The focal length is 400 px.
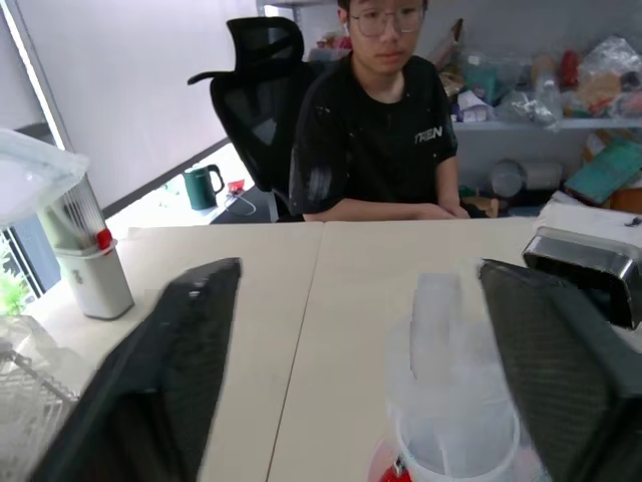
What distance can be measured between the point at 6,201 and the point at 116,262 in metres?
0.286

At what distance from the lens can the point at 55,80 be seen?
0.867 meters

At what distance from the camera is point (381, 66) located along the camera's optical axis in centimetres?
81.6

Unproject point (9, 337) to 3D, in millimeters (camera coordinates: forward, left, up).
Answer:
(257, 206, -62)

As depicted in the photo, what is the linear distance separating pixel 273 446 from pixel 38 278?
36.30 inches

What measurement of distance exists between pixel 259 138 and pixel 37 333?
92.6 centimetres

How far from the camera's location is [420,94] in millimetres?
897

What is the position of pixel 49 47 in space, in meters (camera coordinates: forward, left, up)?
(0.852, 0.596, 0.432)

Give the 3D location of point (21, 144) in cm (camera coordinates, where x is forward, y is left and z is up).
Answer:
(22.3, 17.2, 5.8)

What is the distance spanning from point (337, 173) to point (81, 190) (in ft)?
1.809

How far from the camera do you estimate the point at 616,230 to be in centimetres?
15.5

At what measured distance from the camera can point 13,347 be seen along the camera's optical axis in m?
0.257

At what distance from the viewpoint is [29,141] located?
22.6 centimetres

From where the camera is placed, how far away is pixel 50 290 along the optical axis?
561mm

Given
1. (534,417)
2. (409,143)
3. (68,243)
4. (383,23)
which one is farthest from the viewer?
(409,143)

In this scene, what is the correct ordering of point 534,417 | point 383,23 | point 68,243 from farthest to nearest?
point 383,23 > point 68,243 > point 534,417

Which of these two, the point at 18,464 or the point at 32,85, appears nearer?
the point at 18,464

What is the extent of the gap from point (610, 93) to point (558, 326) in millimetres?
1648

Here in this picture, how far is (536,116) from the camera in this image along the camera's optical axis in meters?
1.383

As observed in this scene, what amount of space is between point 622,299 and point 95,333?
20.32 inches

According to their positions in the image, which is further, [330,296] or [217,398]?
[330,296]

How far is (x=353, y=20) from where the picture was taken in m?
0.780

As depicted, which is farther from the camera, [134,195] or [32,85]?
[134,195]
